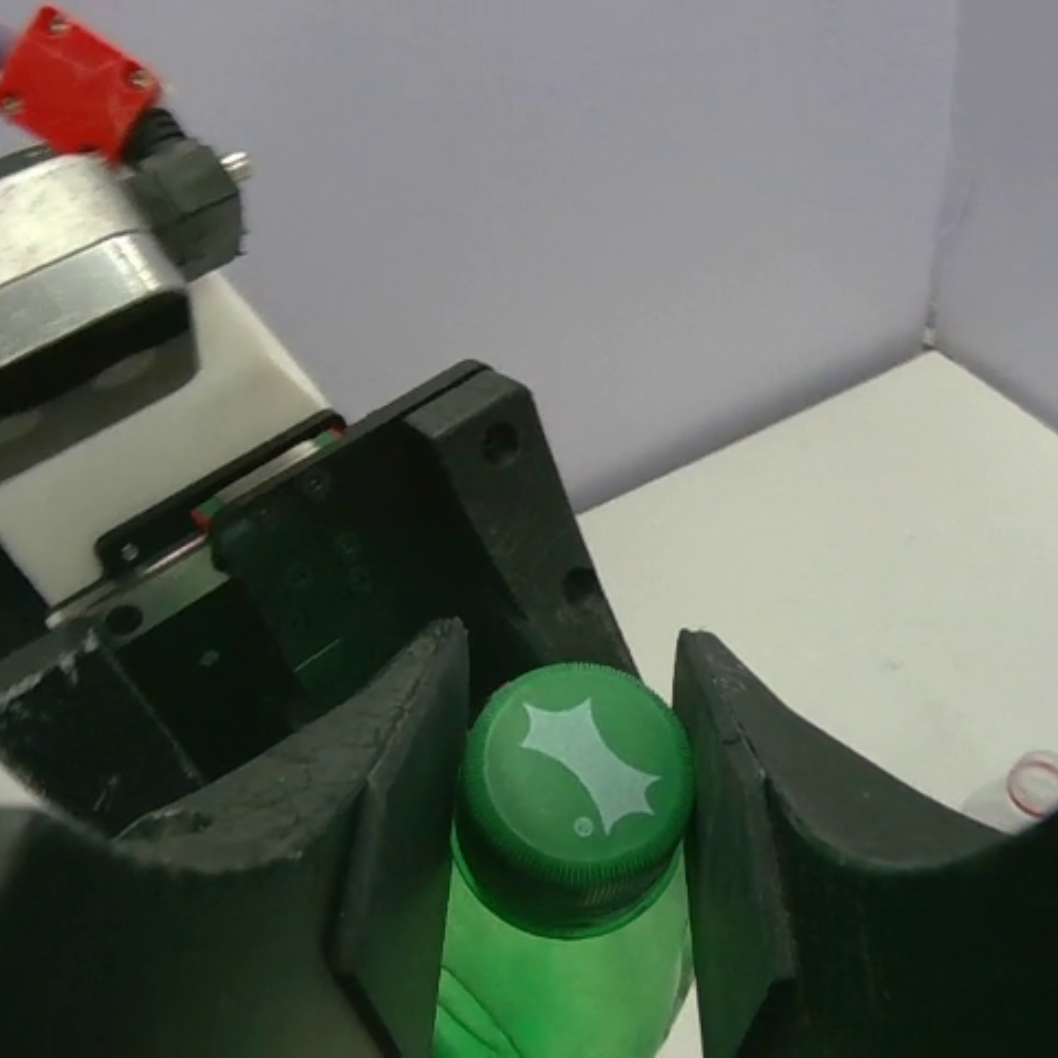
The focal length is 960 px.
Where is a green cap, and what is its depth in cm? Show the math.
Location: (580, 765)
Edges: (564, 934), (588, 667)
Apparent span = sqrt((588 - 564)**2 + (934 - 667)**2) = 268 px
Actual span ~ 3.4 cm
Depth = focal length * actual span / apparent span = 960 * 3.4 / 268 = 12.2 cm
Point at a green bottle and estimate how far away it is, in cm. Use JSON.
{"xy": [567, 964], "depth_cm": 13.3}
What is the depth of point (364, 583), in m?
0.181
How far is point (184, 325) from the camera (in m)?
0.138
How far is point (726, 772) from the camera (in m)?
0.095
